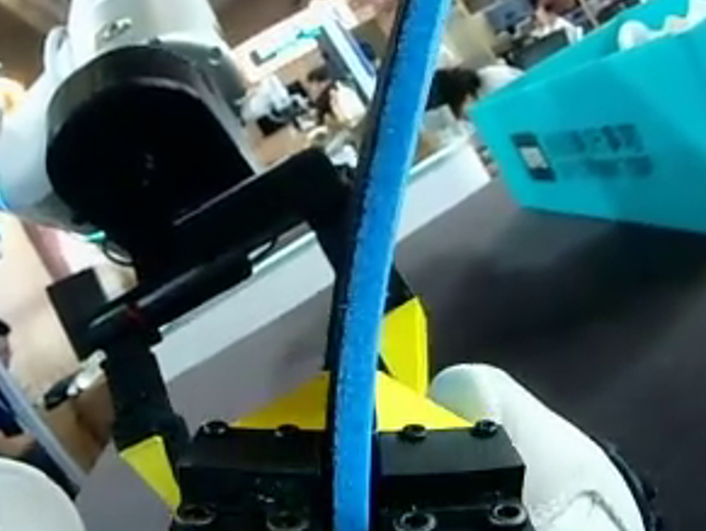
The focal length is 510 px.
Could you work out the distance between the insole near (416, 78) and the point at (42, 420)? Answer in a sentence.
Measured point to point, the insole near (416, 78) and the point at (42, 420) are 162.0 cm apart.
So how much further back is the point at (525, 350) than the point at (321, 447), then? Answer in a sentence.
Taking the point at (321, 447) as the reference, the point at (525, 350) is farther away by 25.5 cm.
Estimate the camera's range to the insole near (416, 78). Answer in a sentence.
Looking through the camera, the insole near (416, 78) is about 6.5 cm away.
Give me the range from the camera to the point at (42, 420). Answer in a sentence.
The distance from the camera to the point at (42, 420) is 128.4 cm.
